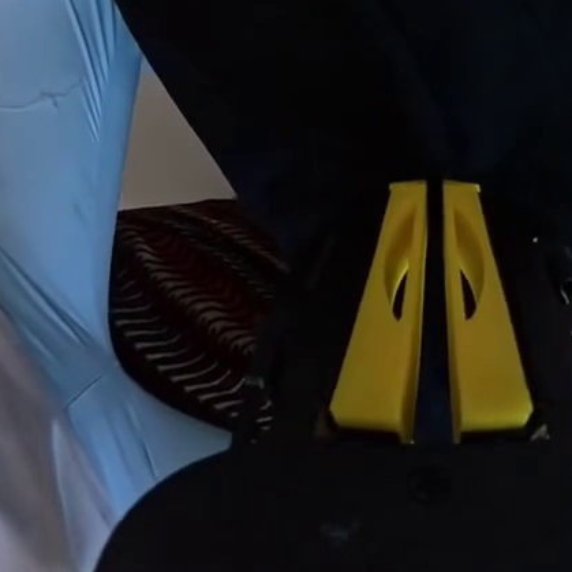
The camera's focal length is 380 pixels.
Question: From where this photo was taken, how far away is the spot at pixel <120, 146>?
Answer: ~12.7 inches.

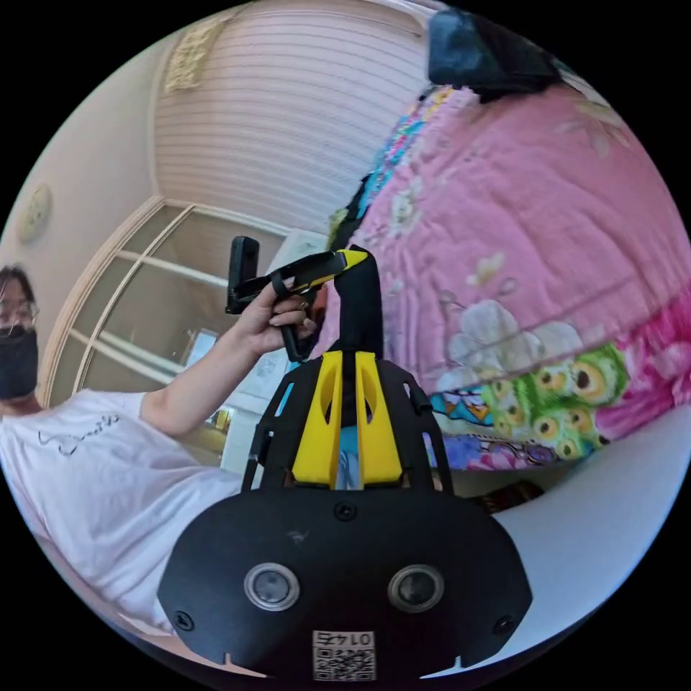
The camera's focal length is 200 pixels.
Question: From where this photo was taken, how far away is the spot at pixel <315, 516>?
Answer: ~1.7 inches.

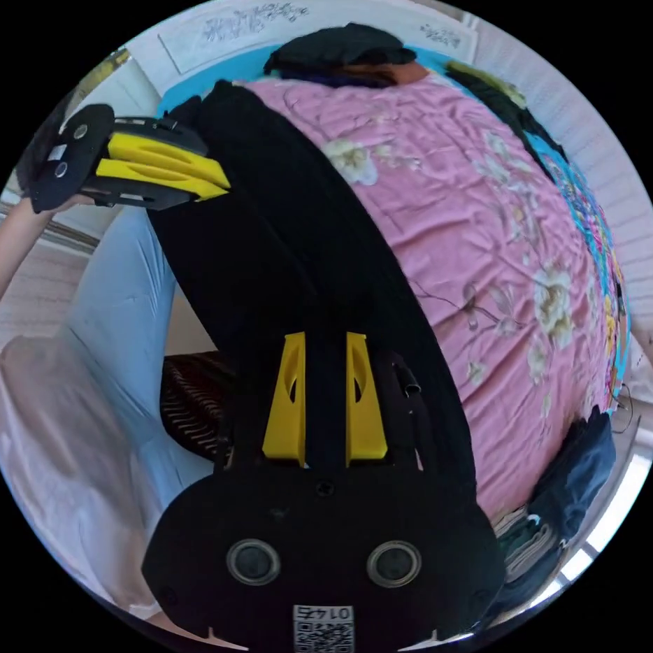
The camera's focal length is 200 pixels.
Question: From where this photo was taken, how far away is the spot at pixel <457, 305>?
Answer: ~7.2 inches.

